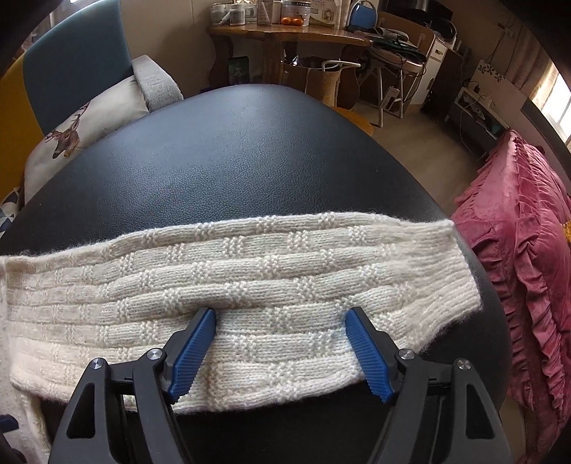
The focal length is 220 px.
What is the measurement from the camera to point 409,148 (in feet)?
3.349

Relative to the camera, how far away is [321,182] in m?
0.167

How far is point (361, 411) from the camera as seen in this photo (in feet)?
0.322

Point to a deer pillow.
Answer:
[75, 125]

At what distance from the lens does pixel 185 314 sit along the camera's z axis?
10.9 centimetres

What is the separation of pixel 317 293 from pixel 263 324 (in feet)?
0.111

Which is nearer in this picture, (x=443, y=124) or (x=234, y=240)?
(x=234, y=240)

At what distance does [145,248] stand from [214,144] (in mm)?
116

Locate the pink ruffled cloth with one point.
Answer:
[518, 268]

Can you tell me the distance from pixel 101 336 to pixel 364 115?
4.724ft

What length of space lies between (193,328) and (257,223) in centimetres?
7.3

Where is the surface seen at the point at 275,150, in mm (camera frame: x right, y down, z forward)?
(-5, -86, 180)

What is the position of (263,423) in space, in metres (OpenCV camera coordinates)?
(-0.009, 0.099, 0.096)

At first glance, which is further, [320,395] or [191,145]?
[191,145]

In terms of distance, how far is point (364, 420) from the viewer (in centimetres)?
9.5

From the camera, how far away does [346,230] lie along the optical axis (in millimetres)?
137

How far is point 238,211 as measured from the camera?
0.493 ft

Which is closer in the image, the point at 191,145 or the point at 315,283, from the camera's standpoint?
the point at 315,283

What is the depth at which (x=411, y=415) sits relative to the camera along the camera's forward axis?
0.041 meters
